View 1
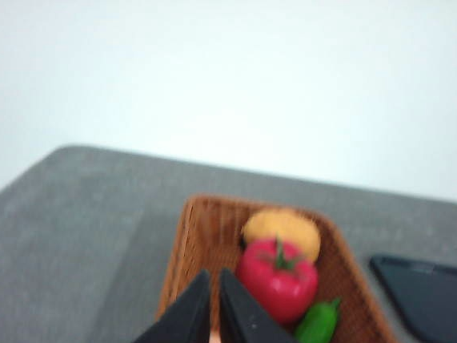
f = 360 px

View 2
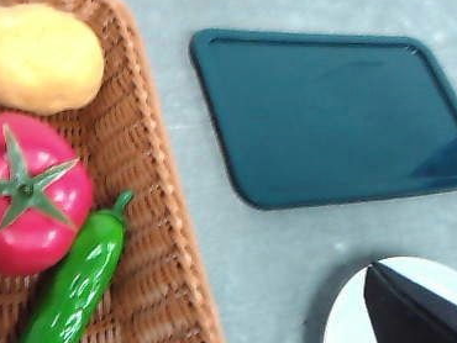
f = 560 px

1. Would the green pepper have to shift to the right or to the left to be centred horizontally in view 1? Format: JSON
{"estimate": "left"}
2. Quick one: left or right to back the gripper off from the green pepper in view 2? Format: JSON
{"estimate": "right"}
